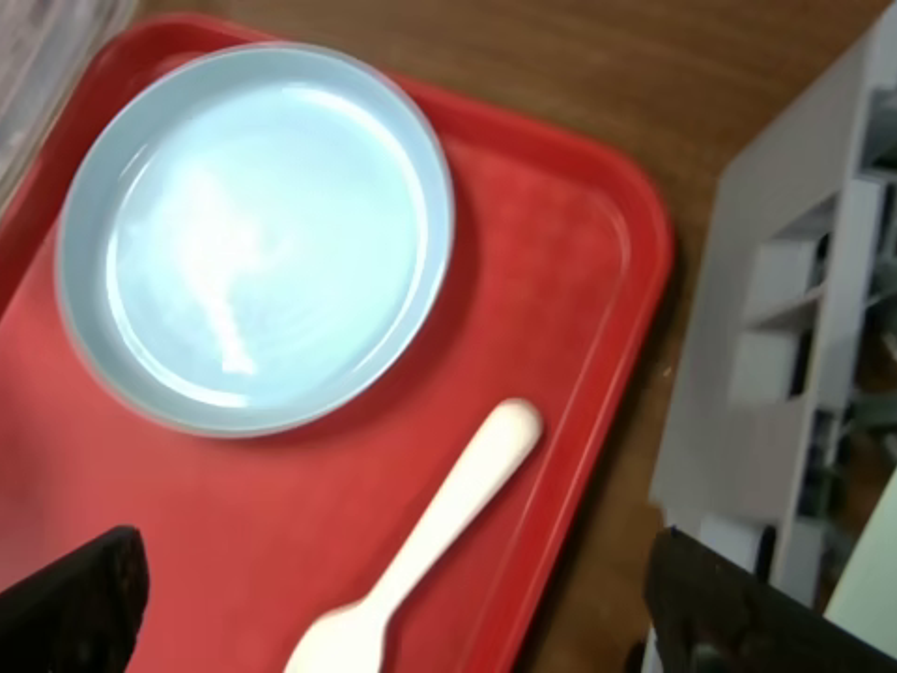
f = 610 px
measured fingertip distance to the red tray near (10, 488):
10.4 inches.
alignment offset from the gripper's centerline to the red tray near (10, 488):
Left 7.2 inches, down 4.5 inches.
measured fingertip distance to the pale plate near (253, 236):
8.7 inches.
